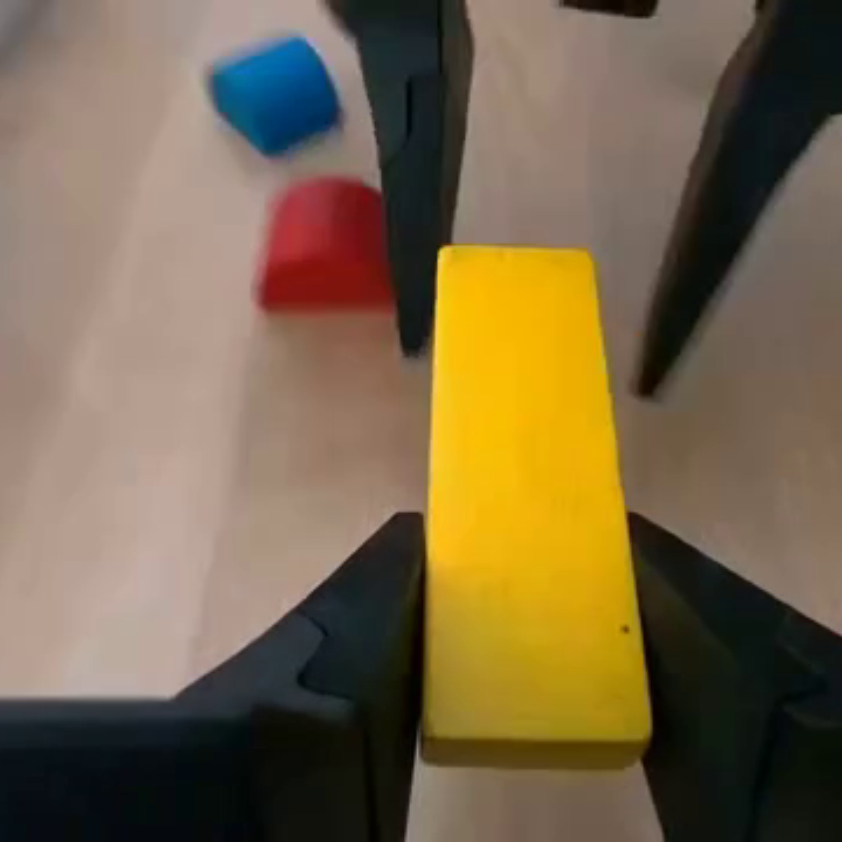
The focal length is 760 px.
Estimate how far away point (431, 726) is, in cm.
7.9
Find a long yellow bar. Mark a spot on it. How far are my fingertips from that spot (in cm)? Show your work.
Where the fingertips would meet: at (513, 561), depth ≈ 11.0 cm
Long yellow bar: at (534, 691), depth ≈ 8.1 cm
Ahead = object depth - fingertip depth = 8.1 - 11.0 = -2.9 cm
Right of the fingertips ≈ 0.0 cm
Down from the fingertips ≈ 0.9 cm
Distance = √(ahead² + right² + down²) = √((-2.9)² + 0.0² + 0.9²) = 3.0 cm
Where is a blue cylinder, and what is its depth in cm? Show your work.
Pixel: (274, 92)
Opposite edges: (225, 121), (325, 71)
Apparent size = √((325 - 225)² + (121 - 71)²) = 112 px
True size ≈ 3.6 cm
Depth = focal length · true size / apparent size = 760 · 3.6 / 112 = 24.4 cm
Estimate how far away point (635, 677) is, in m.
0.083
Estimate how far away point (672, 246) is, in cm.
14.2
